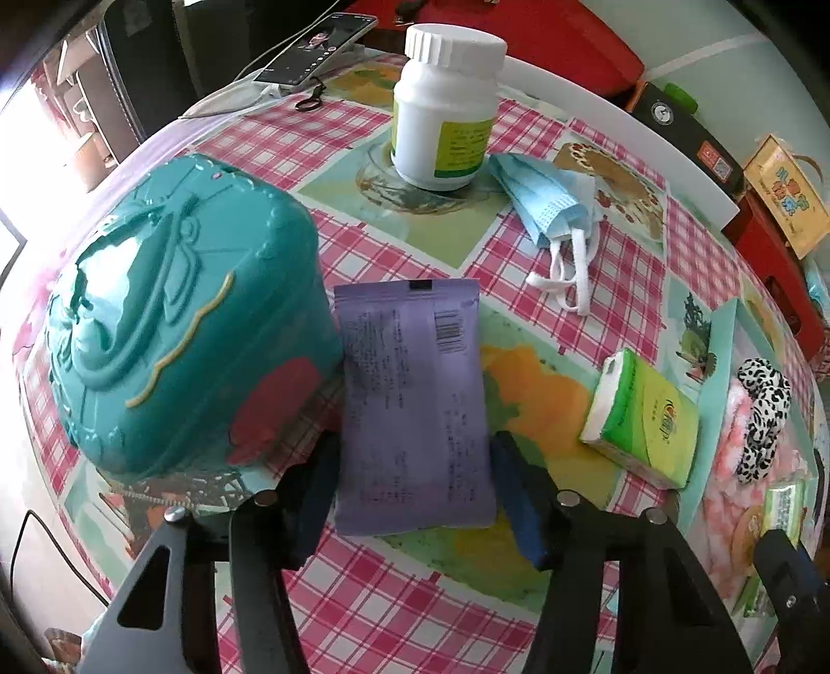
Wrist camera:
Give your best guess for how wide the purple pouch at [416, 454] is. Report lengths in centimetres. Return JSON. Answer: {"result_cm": 5.3}
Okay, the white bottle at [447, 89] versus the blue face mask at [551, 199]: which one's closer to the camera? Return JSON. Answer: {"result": "white bottle"}
